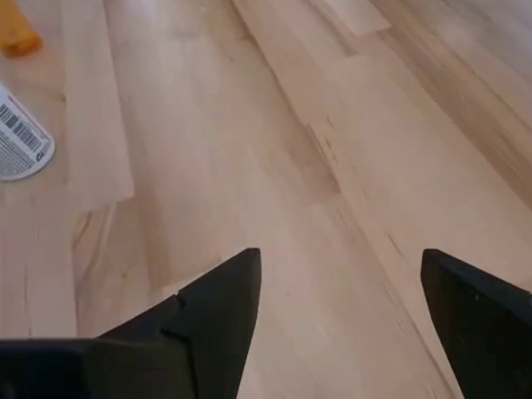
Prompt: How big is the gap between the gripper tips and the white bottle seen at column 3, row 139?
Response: 270 mm.

